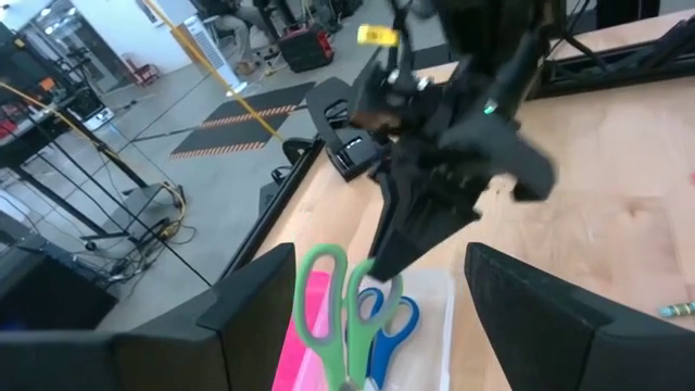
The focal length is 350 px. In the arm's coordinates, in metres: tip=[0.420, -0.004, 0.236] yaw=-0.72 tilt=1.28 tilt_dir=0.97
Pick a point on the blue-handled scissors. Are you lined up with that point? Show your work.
Blue-handled scissors: pixel (387, 342)
Spot straight below the gripper: below the picture
Gap right in the picture ≈ -0.064 m
Gap up in the picture ≈ 0.106 m
Picture right, in the arm's axes = (cos(yaw), sin(yaw)) = (cos(-0.72), sin(-0.72)) = (0.752, -0.659)
Picture up, in the arm's axes = (-sin(yaw), cos(yaw)) = (0.659, 0.752)
Move = gap right × picture right + gap up × picture up = -0.064 × (0.752, -0.659) + 0.106 × (0.659, 0.752) = (0.022, 0.122) m
Goal = tip + move = (0.420, -0.004) + (0.022, 0.122) = (0.442, 0.118) m
Length of the move = √(0.022² + 0.122²) = 0.124 m
Lined up (within 0.02 m)? 0.124 ≥ 0.02, so no
